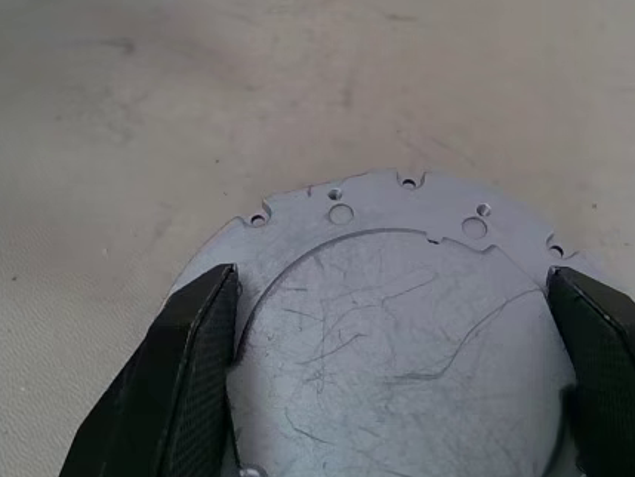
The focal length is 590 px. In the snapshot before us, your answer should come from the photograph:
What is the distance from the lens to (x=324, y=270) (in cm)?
10.4

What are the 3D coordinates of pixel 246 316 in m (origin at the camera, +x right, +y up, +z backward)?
(-0.012, -0.013, -0.101)

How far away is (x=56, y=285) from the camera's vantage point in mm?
128

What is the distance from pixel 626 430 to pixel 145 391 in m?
0.061

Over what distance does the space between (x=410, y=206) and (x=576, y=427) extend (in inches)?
1.81

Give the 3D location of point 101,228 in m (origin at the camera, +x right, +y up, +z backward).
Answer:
(-0.049, 0.002, -0.135)

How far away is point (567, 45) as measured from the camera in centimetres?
15.8

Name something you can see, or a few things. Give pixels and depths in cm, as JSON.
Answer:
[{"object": "lid", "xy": [397, 379], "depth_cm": 9.3}]

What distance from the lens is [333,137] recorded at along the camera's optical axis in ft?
0.482

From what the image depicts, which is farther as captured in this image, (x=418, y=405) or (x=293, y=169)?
(x=293, y=169)

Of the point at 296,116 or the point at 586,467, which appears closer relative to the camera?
the point at 586,467

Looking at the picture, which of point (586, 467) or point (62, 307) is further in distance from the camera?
point (62, 307)

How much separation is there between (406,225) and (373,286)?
14mm

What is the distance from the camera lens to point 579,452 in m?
0.089

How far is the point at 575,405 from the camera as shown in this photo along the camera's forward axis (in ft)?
0.298

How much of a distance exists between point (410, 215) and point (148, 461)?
63mm

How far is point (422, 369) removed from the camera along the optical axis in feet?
0.307

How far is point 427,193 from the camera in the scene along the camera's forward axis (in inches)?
4.42
